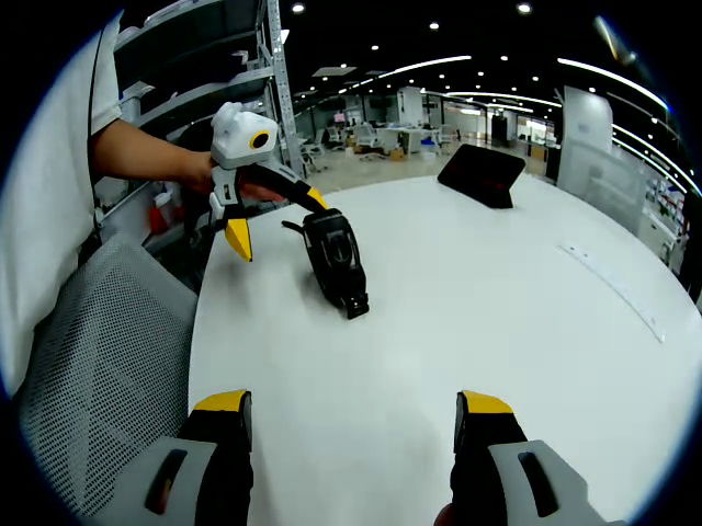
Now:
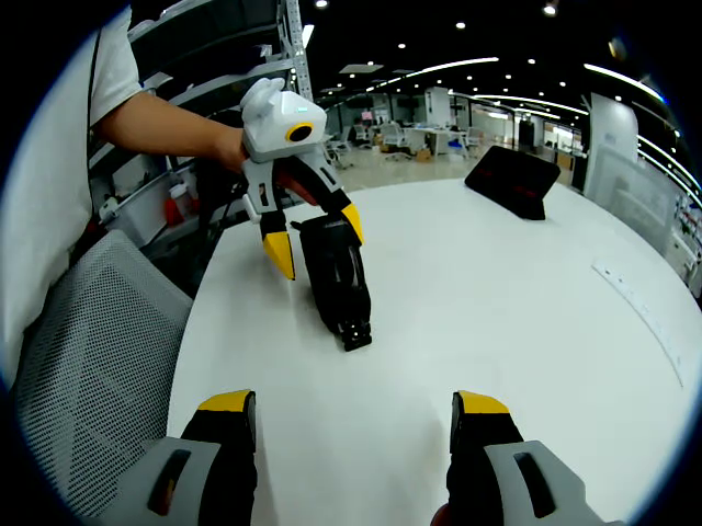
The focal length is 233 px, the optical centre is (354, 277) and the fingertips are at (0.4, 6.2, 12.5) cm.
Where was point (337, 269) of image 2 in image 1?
[340, 251]
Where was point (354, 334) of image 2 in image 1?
[355, 304]
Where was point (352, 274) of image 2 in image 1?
[351, 255]
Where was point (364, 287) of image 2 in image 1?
[360, 266]
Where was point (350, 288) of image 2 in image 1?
[349, 267]
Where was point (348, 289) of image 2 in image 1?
[347, 268]
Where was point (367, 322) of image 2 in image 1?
[364, 294]
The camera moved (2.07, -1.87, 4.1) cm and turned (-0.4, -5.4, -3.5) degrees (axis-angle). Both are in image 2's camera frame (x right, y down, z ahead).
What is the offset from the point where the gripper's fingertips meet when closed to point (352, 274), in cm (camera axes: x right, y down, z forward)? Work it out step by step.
In image 1: (351, 255)
Lens distortion: small
With the camera's turn undone = (351, 255) rotated by (0.4, 5.4, 3.5) degrees = (374, 254)
Parallax in x = 374 − 352 = 22 px
Pixels from centre = 374 − 354 = 20 px
Depth = (focal length × move right − pixels from centre × move ahead) / parallax = (233 × 2.07 − 20 × 4.1) / 22 = (482.31 − 82) / 22 = 400.31 / 22 = 18.2 cm
Right of the camera = (x − centre x) × depth / focal length = (352 − 354) × 18.2 / 233 = -0.2 cm
Down from the camera = (y − centre y) × depth / focal length = (274 − 277) × 18.2 / 233 = -0.2 cm
Offset = (right, down, depth) − fingertips = (-0.2, -0.2, 18.2) − (0.4, 6.2, 12.5) = (-0.6, -6.4, 5.7) cm
Between the fingers? no
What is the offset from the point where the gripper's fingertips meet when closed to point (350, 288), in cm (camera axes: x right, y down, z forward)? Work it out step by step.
In image 1: (349, 267)
Lens distortion: small
With the camera's turn undone = (349, 267) rotated by (0.4, 5.4, 3.5) degrees = (372, 266)
Parallax in x = 372 − 350 = 22 px
Pixels from centre = 372 − 354 = 18 px
Depth = (focal length × move right − pixels from centre × move ahead) / parallax = (233 × 2.07 − 18 × 4.1) / 22 = (482.31 − 73.8) / 22 = 408.51 / 22 = 18.6 cm
Right of the camera = (x − centre x) × depth / focal length = (350 − 354) × 18.6 / 233 = -0.3 cm
Down from the camera = (y − centre y) × depth / focal length = (288 − 277) × 18.6 / 233 = 0.9 cm
Offset = (right, down, depth) − fingertips = (-0.3, 0.9, 18.6) − (0.4, 6.2, 12.5) = (-0.7, -5.3, 6.1) cm
Between the fingers? no
